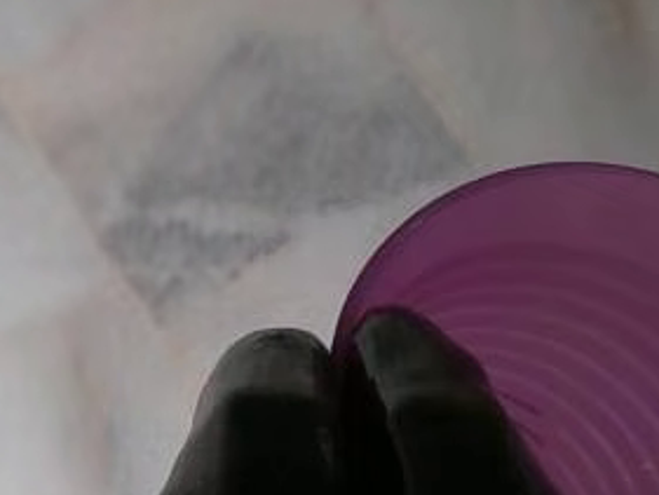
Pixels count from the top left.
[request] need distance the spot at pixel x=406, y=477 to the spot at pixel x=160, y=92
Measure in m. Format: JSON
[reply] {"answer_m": 0.698}
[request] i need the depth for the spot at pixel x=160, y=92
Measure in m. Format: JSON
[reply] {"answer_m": 0.737}
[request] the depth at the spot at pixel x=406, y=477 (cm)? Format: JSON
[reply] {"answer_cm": 6.6}
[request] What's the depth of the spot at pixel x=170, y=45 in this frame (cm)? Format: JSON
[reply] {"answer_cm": 74.1}
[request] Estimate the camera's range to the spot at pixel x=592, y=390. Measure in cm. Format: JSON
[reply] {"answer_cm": 13.8}
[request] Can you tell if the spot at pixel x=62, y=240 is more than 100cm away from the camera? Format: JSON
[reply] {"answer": false}
